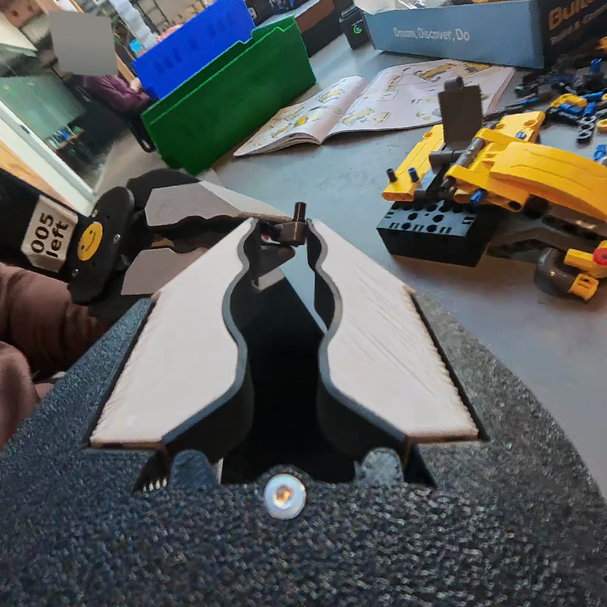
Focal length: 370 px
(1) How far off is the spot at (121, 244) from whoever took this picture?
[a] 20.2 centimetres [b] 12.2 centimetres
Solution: [a]
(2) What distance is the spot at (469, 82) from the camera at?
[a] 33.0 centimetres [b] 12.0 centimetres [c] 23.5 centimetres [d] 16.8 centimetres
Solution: [a]
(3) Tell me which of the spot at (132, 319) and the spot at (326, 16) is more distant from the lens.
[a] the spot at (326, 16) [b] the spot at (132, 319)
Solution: [a]
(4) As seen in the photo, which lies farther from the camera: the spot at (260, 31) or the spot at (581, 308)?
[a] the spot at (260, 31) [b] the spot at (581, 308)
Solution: [a]
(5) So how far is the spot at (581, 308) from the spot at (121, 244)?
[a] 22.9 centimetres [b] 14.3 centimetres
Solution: [a]
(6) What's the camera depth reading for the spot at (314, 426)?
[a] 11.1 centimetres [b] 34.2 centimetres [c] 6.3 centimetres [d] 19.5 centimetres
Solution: [d]
